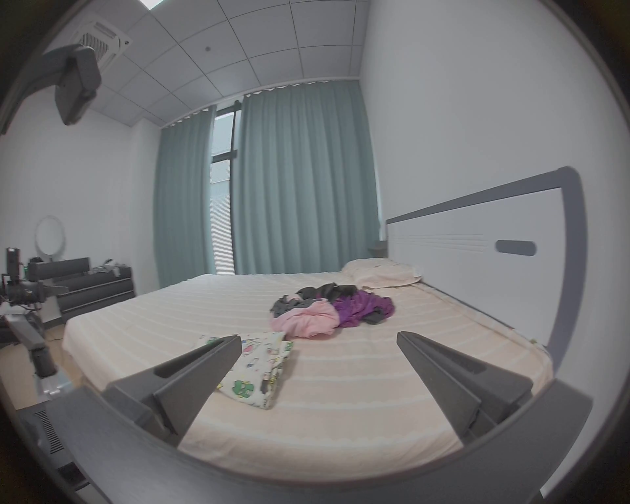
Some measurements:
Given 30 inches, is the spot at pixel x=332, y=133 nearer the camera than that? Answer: No
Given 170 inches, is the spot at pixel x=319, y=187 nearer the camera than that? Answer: Yes
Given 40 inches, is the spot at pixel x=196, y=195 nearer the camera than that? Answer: No
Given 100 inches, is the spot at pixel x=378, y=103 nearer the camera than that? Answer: Yes
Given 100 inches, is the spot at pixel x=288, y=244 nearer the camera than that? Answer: Yes
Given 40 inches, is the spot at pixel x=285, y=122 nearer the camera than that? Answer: No
